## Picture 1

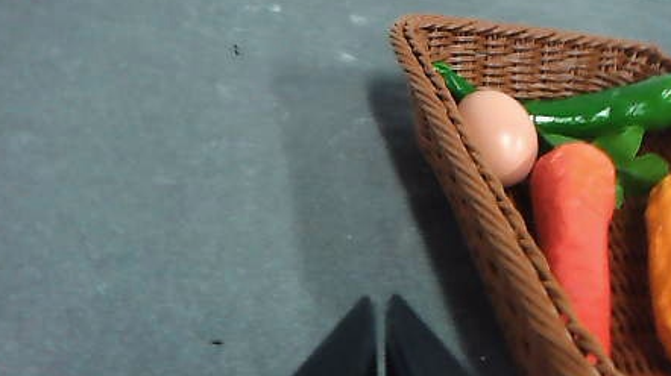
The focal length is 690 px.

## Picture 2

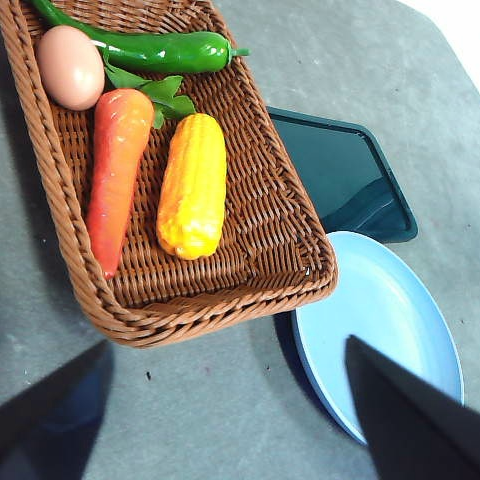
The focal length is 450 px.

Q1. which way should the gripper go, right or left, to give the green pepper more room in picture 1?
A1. left

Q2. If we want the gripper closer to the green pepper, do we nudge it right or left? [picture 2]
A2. left

